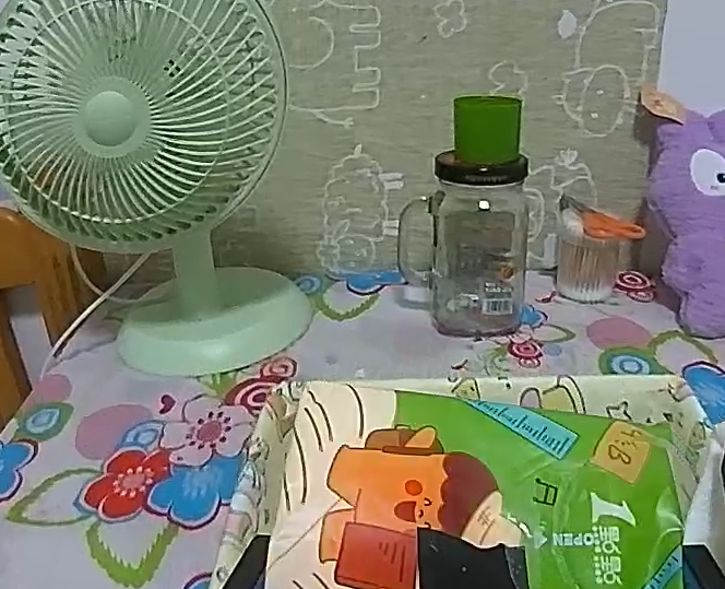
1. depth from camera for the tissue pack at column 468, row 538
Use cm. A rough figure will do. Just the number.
10
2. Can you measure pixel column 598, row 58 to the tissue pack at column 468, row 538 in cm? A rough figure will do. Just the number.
58
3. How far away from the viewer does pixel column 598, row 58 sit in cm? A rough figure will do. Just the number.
57
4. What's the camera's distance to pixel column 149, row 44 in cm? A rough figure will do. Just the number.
37
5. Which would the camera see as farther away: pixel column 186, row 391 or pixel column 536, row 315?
pixel column 536, row 315
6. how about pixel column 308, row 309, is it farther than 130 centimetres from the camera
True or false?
false
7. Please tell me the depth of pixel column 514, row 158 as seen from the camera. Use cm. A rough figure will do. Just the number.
49
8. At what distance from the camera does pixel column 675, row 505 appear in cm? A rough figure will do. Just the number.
10
